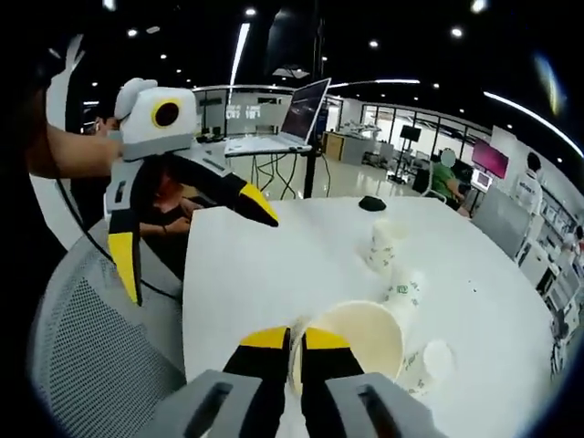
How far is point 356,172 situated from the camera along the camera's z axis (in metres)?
4.003

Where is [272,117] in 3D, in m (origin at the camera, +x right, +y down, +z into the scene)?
(-0.600, -3.446, 4.867)

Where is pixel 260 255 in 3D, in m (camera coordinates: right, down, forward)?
(-0.062, 0.040, 0.367)

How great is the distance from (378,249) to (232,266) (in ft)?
0.887

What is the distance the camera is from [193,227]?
42.3cm

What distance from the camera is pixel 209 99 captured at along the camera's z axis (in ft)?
14.638

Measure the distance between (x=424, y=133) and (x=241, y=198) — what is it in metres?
5.587

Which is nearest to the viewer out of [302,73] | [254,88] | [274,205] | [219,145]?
[274,205]

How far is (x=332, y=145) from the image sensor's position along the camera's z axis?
15.332 ft

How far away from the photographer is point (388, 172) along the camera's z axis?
14.089 feet

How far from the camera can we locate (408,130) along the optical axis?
122.34 inches

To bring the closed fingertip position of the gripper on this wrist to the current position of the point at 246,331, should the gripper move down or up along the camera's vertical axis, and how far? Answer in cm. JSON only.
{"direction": "down", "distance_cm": 7.7}

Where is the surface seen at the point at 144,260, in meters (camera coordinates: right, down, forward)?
(-0.216, 0.038, 0.218)

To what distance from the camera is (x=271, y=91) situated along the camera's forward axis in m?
4.797

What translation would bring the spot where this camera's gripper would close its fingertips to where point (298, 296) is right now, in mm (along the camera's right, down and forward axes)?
(-2, 42, 167)

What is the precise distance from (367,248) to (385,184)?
380.4cm

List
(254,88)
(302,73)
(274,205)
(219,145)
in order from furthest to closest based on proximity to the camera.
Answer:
(254,88), (302,73), (219,145), (274,205)

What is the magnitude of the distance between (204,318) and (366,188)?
11.155ft

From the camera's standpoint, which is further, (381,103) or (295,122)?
(381,103)

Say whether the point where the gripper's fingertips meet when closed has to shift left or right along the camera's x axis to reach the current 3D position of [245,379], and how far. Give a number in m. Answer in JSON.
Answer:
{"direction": "left", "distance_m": 0.028}

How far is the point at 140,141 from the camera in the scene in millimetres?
112

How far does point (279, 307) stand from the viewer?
0.272 metres

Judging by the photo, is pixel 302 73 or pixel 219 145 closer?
pixel 219 145

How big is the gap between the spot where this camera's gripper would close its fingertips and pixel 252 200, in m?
0.111

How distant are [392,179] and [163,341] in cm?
488.5

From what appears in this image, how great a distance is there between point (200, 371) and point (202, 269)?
0.186 m
